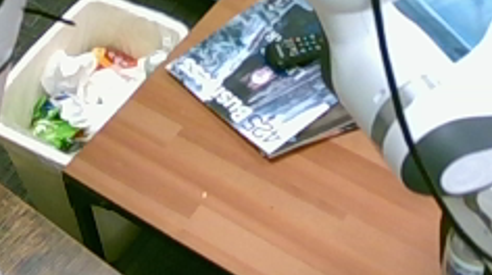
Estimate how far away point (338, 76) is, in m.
0.69
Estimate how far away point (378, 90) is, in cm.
65.2
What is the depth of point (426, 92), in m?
0.62
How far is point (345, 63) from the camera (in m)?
0.68
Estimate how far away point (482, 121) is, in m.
0.61
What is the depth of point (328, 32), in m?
0.66
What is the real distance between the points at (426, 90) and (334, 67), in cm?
9.2
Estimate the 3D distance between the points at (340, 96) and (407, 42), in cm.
7.5
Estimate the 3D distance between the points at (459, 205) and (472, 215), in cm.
2.0
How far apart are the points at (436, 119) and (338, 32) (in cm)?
10.7
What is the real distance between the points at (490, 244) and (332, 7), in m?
0.39
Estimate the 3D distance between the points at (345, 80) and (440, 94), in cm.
9.1
